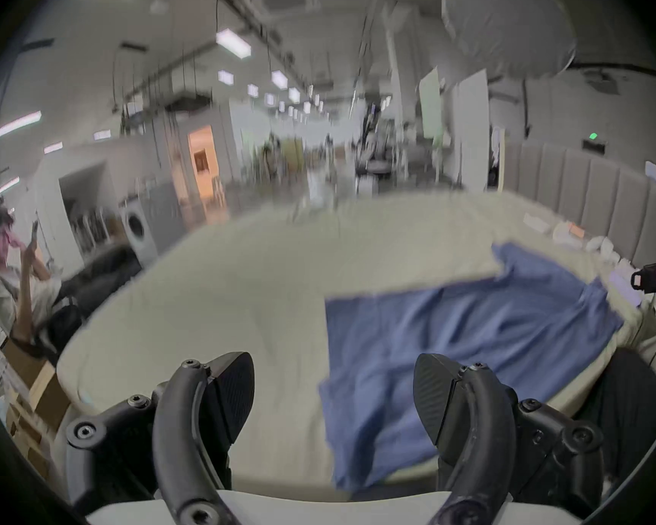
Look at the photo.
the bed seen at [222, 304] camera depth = 0.475 meters.
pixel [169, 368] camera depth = 0.312 meters.
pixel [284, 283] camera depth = 0.520 meters.
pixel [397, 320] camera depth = 0.364 meters.
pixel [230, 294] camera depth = 0.507 meters.
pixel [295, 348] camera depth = 0.345 meters.
